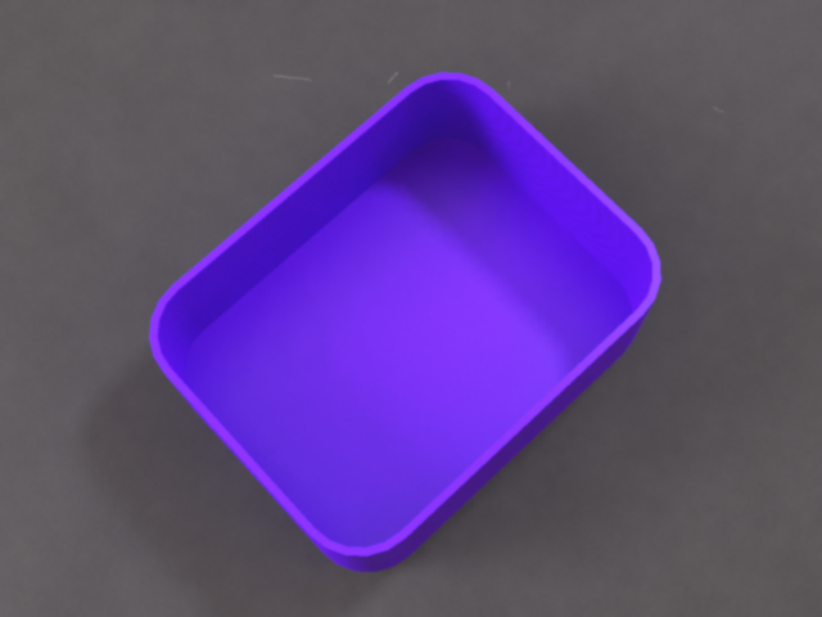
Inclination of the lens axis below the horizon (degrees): 72
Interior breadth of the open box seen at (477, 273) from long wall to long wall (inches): 3.0
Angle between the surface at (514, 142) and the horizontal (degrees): 90
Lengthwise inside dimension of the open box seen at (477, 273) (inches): 3.9
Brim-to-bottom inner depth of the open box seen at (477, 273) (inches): 1.3
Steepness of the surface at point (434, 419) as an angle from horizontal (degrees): 0
